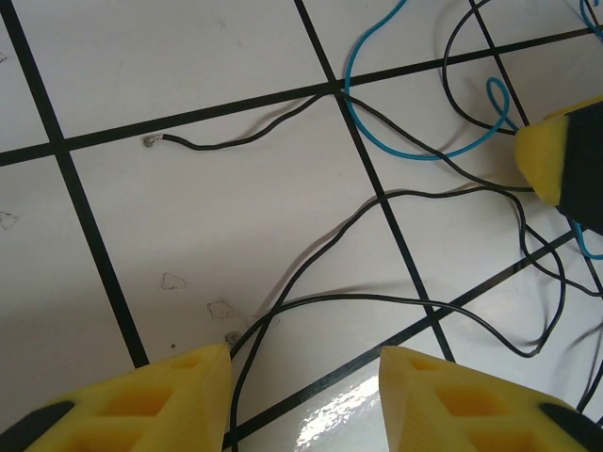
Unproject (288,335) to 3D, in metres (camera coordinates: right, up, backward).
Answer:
(-0.004, -0.036, -0.123)

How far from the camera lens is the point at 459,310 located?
0.148m

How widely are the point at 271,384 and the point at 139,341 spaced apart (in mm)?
43

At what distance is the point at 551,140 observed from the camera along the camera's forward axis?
130 millimetres

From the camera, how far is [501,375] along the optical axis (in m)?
0.151

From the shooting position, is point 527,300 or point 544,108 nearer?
point 527,300

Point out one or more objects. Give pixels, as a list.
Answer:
- blue cable (424, 156)
- black cable (415, 191)

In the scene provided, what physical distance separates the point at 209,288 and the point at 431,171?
104mm

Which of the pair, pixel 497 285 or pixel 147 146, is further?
pixel 497 285

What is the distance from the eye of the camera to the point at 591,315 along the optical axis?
17.6cm

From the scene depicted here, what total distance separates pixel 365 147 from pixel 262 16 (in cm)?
6.5

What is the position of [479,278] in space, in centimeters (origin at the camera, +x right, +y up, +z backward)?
(7.6, -2.1, -15.7)

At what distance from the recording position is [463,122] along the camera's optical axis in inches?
6.73

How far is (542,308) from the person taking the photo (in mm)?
166

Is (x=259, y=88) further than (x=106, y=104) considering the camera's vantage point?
Yes

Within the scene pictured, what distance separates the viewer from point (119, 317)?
0.351 ft

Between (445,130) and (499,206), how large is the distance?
4.3cm

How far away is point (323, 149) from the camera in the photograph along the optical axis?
0.465ft
